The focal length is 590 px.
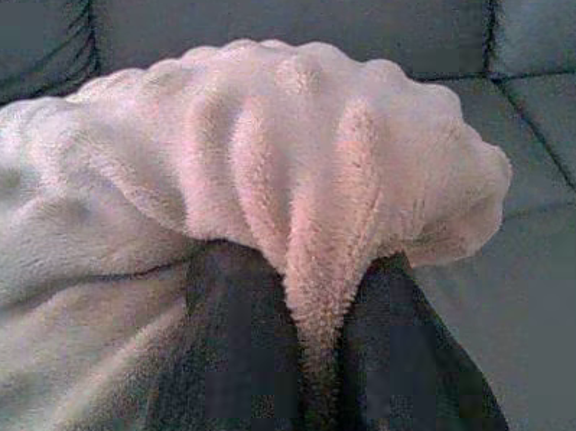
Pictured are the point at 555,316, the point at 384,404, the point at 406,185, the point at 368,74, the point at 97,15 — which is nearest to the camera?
the point at 384,404

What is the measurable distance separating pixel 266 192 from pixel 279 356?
2.4 centimetres

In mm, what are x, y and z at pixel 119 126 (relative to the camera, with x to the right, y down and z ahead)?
(-31, -16, 103)

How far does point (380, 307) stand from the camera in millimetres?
68

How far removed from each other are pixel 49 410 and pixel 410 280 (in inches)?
2.29

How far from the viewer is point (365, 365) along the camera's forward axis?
0.064 metres

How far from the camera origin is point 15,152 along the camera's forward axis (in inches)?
4.53

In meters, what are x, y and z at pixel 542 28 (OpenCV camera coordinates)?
(0.309, -0.229, 0.716)

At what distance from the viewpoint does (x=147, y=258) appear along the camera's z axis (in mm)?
97

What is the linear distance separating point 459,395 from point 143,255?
56mm

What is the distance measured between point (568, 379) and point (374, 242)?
1.291 feet

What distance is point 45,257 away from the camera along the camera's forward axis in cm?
9.7

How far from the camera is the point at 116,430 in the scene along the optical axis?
0.282 ft

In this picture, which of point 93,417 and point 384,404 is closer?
point 384,404

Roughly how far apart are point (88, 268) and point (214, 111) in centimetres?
3.4

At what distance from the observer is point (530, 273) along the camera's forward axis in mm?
476

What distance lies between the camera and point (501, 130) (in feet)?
2.113

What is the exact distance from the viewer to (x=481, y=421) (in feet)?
0.204

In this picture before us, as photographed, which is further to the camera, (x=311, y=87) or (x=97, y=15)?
(x=97, y=15)

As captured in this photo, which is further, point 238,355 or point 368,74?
point 368,74

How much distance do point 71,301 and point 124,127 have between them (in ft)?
0.105

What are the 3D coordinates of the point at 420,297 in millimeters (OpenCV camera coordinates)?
(16, 10, 72)

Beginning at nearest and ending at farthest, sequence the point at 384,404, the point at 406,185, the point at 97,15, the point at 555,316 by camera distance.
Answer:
the point at 384,404
the point at 406,185
the point at 555,316
the point at 97,15
